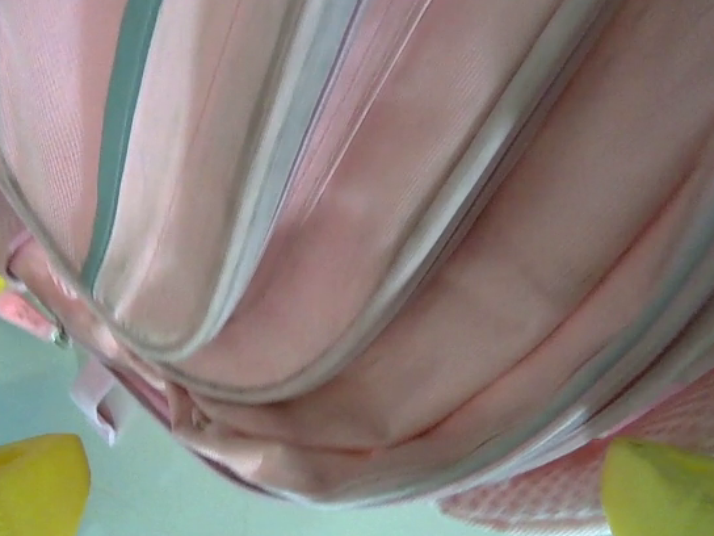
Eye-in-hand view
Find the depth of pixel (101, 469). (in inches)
12.6 inches
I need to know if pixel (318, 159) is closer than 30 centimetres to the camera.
yes
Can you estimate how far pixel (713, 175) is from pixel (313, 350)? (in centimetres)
9.4 centimetres
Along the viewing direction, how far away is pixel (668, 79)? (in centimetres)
9.5 centimetres
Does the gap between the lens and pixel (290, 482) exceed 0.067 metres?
yes
